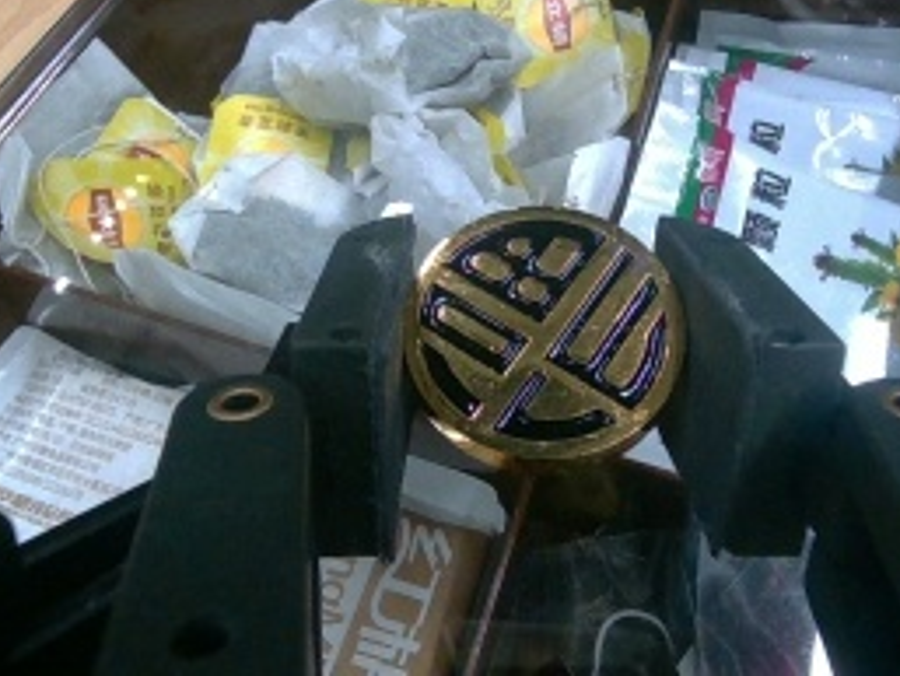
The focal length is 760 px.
Operator: Jaw opening for the round gold-and-navy foil disc located at (541, 316)?
Robot: 2.8 cm
Operator: What's the distance from my viewpoint to the round gold-and-navy foil disc located at (541, 316)?
Robot: 7.8 cm
